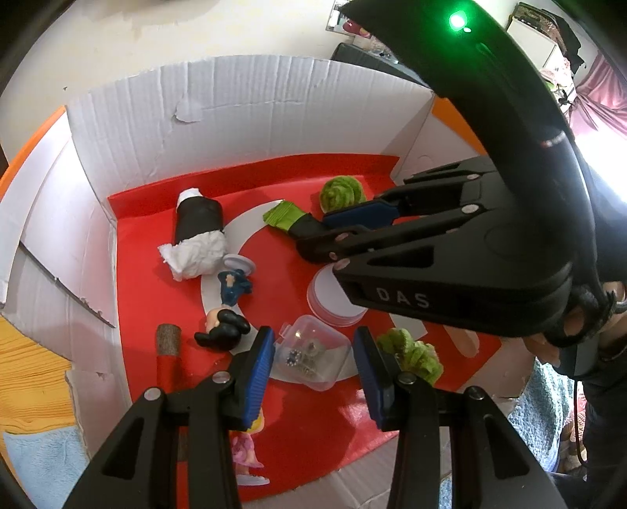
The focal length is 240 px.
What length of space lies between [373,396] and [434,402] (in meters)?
0.022

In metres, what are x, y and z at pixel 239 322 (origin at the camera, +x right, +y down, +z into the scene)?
(-0.038, 0.027, 0.118)

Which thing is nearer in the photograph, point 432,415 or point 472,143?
point 432,415

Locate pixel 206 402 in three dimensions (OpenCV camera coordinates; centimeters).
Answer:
(-3.3, 4.1, 6.2)

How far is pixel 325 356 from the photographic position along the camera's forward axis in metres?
0.115

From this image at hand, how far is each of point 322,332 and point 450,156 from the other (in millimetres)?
157

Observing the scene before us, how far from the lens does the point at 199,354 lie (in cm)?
11.9

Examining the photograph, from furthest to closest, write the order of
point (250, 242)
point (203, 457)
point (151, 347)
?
point (250, 242) > point (151, 347) > point (203, 457)

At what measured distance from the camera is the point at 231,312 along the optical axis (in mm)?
118

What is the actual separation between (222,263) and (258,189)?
7.6cm

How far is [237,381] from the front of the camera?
0.250ft

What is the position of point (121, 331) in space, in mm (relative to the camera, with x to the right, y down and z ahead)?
(-119, 37, 111)

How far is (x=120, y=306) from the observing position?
4.63 inches

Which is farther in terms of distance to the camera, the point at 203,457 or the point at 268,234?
the point at 268,234

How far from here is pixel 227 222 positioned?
16.4 centimetres

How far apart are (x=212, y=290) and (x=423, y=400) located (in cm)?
12.7

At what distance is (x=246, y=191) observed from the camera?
0.181 metres

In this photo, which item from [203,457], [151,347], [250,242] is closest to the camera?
[203,457]

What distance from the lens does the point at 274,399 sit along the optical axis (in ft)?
0.392

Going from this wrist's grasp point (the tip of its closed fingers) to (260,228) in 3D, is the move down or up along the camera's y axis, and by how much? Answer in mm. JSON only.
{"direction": "up", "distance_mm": 66}

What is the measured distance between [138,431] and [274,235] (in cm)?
14.3

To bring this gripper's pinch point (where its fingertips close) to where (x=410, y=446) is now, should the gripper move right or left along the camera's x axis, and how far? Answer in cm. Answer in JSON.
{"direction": "right", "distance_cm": 2.5}

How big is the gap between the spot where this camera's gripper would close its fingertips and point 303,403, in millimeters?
41

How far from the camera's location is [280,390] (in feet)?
0.401

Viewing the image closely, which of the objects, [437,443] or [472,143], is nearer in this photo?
[437,443]

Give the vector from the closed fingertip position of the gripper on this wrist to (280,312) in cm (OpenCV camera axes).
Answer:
(-1.9, -1.0, 1.2)
